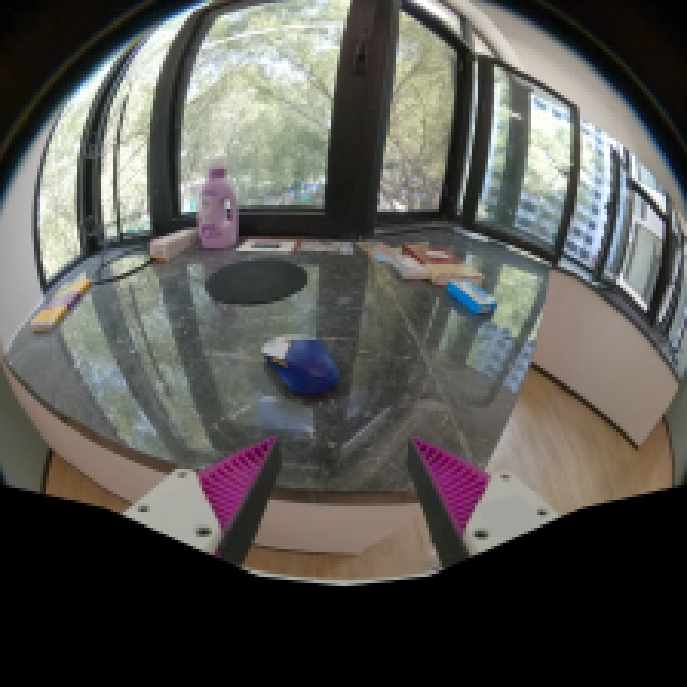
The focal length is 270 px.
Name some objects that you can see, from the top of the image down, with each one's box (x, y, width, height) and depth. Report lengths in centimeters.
- purple plastic bottle: [199, 159, 40, 89]; 64.4 cm
- white box: [150, 227, 46, 34]; 60.7 cm
- black round mat: [205, 258, 102, 46]; 53.4 cm
- blue box: [445, 279, 52, 34]; 52.0 cm
- blue computer mouse: [261, 334, 79, 62]; 30.1 cm

